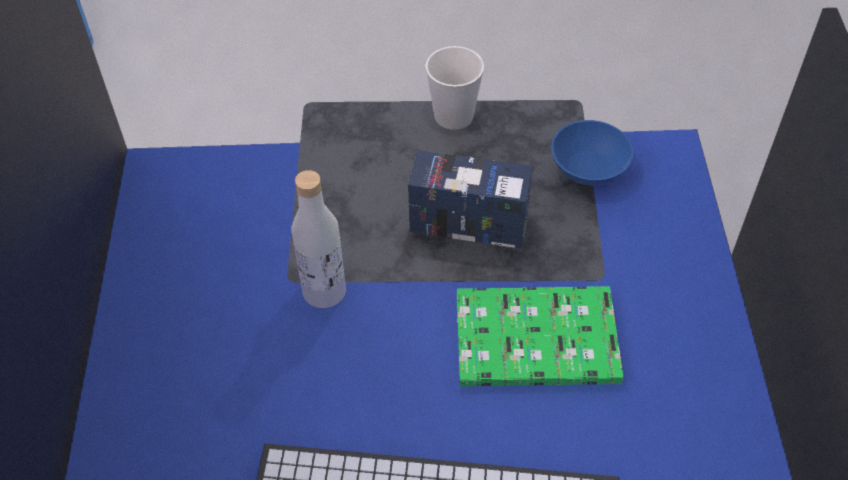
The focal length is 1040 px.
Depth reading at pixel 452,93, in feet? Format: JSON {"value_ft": 5.1}
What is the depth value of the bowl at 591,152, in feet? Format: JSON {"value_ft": 5.2}
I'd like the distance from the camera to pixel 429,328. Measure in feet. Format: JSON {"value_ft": 4.6}
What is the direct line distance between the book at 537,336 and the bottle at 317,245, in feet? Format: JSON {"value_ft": 1.0}
